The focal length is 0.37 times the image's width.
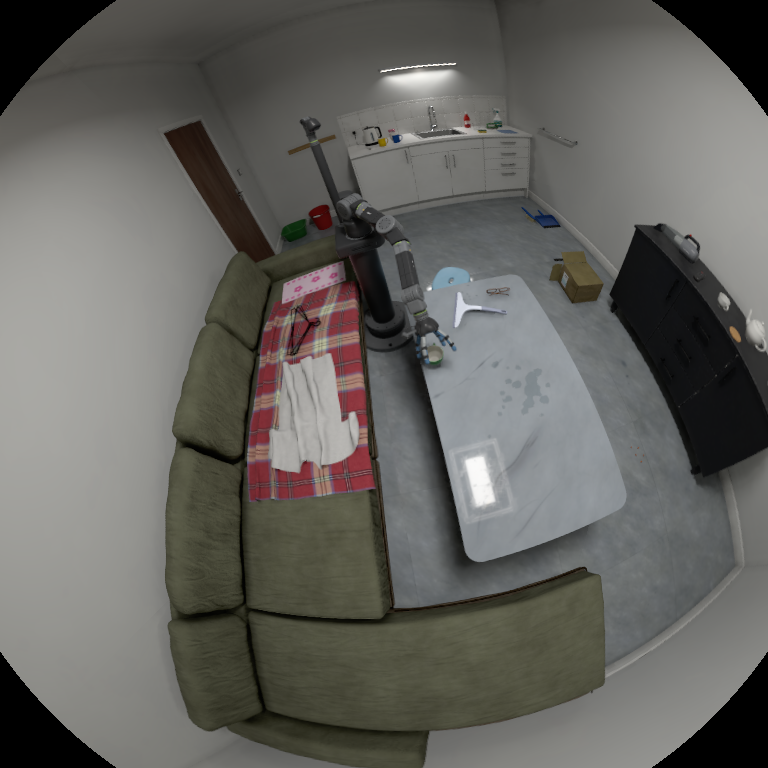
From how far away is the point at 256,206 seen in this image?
8.618 ft

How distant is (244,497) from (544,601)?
1.445 m

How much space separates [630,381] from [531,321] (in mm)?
1071

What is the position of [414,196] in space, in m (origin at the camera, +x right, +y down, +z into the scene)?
(0.353, -2.168, 2.754)

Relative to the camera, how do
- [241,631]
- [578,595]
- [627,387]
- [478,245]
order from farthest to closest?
[478,245] → [627,387] → [241,631] → [578,595]

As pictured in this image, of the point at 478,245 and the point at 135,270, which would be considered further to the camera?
the point at 478,245

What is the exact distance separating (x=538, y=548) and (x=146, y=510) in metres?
1.943

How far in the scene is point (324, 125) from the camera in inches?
88.18

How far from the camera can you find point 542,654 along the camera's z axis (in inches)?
24.12

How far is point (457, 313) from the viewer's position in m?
1.348

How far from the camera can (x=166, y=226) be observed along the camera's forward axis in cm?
123.1

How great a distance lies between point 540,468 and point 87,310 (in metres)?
2.001

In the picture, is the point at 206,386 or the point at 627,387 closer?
the point at 206,386

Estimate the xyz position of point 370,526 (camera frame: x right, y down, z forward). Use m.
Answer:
(-0.056, 0.589, 1.065)

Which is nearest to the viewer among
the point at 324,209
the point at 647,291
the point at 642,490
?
the point at 642,490

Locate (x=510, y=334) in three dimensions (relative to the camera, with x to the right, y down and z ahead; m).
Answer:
(0.601, -0.235, 1.235)

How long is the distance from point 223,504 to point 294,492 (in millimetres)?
351

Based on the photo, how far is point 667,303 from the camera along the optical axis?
1065 millimetres

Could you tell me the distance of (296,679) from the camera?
0.724 m

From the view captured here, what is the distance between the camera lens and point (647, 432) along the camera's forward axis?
1.266 meters

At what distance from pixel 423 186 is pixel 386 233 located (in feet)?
7.441

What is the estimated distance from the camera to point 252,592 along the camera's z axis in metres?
0.978

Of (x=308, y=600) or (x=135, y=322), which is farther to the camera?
(x=135, y=322)
